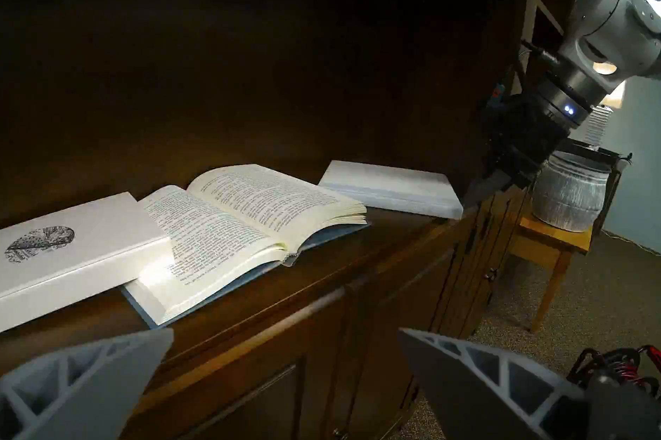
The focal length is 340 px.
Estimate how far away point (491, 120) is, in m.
0.402
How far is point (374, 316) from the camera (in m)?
0.469
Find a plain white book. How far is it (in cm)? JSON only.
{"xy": [379, 185], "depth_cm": 59.6}
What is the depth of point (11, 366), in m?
0.241
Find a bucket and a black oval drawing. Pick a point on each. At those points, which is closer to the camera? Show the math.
Bucket: at (570, 188), depth ≈ 116.9 cm
Black oval drawing: at (48, 238), depth ≈ 34.2 cm
Depths: 34.2 < 116.9
Closer: black oval drawing
